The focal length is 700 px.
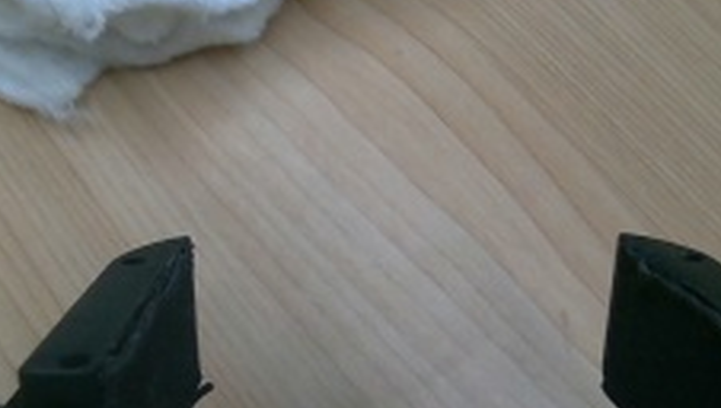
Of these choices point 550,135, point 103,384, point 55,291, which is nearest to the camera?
point 103,384

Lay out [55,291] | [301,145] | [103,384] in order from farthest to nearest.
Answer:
[301,145], [55,291], [103,384]

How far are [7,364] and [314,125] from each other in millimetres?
81

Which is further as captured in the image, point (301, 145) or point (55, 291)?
point (301, 145)

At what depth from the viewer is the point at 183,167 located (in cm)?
14.8

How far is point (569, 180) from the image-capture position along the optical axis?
0.174 m

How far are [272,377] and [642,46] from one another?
0.143 m

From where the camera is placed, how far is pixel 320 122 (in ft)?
0.530

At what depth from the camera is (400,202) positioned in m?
0.158

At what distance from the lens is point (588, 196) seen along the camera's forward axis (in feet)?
0.567

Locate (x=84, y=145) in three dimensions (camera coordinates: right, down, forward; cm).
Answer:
(-5.8, -1.2, 14.4)

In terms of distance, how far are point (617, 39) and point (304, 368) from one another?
0.132m

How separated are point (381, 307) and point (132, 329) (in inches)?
3.08

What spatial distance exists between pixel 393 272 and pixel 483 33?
76 mm

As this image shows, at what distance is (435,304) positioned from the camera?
0.149 m

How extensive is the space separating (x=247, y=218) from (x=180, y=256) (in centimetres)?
5.6

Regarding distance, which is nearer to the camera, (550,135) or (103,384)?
(103,384)

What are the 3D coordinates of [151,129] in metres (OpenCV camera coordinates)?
(-0.045, -0.016, 0.150)

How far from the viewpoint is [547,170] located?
0.173m

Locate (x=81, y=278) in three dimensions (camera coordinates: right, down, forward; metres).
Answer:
(-0.054, 0.014, 0.132)

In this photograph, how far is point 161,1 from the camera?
0.137m

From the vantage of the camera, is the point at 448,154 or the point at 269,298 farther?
the point at 448,154

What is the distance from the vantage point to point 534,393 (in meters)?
0.146
